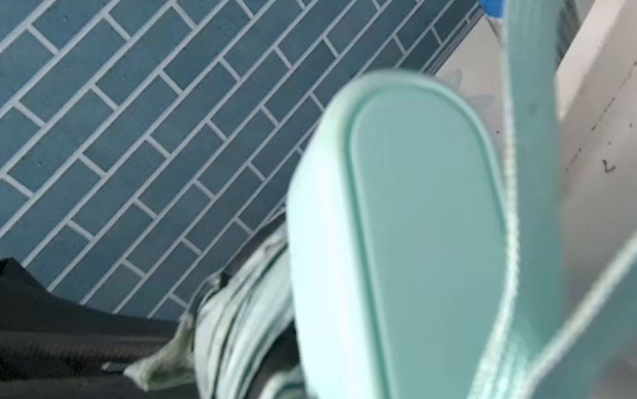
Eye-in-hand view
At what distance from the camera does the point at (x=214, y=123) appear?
Approximately 69.2 cm.
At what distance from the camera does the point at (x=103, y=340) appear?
Approximately 11.6 cm.
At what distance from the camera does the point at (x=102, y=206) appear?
Approximately 65.6 cm.
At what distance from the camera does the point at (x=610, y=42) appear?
Approximately 22.7 cm.
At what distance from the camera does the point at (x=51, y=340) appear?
Approximately 11.6 cm.
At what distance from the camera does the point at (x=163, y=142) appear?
Approximately 66.8 cm.
